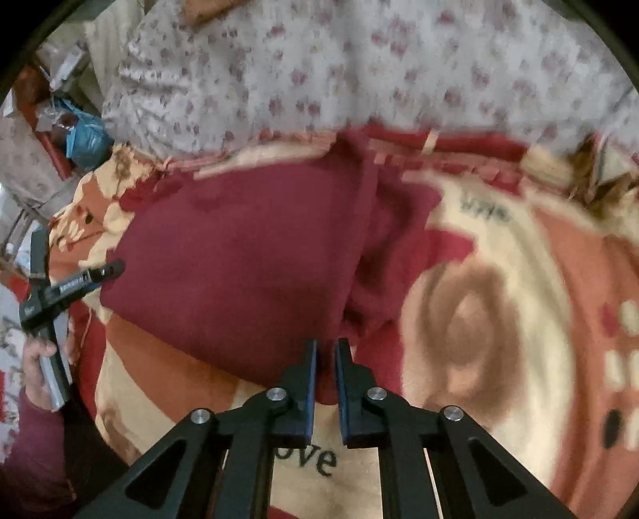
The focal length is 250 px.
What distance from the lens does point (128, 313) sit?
0.22 meters

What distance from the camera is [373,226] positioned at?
0.626 ft

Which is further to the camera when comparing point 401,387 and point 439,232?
point 439,232

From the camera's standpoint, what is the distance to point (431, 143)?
0.822ft

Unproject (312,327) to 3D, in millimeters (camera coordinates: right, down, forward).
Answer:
(-6, 29, 154)

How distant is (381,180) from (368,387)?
0.629ft

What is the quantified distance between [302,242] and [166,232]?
20.4 cm

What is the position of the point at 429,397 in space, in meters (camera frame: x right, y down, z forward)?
(0.067, 0.071, 0.131)

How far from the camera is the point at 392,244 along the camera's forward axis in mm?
178

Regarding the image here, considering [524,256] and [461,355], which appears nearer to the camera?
[461,355]

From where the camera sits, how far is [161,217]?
0.29 m

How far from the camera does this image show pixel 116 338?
0.24m

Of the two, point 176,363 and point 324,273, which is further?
point 176,363

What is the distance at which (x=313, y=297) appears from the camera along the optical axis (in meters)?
0.17

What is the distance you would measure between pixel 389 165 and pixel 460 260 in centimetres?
16.3

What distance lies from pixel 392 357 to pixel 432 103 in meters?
0.31

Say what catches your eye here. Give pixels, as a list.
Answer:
- blue bag (86, 139)

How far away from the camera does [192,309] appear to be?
19.3 centimetres
